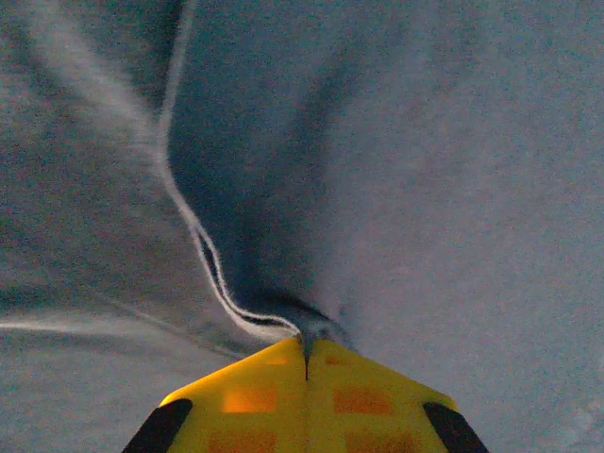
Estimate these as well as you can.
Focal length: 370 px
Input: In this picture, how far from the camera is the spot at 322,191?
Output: Around 10.8 centimetres.
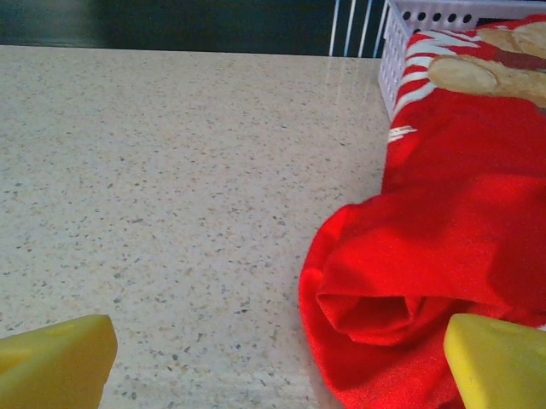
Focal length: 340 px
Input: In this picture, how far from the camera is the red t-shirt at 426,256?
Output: Around 12.2 centimetres.
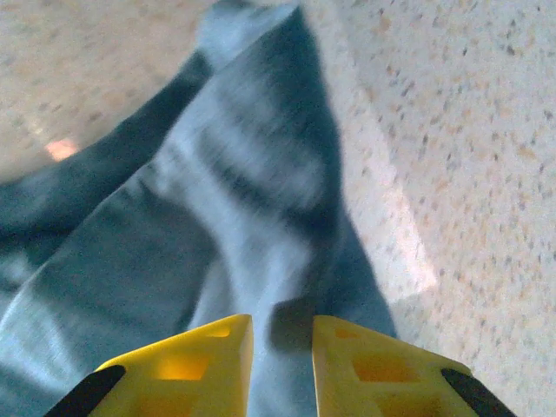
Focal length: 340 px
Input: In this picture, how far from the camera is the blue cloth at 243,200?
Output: Around 11.3 centimetres.
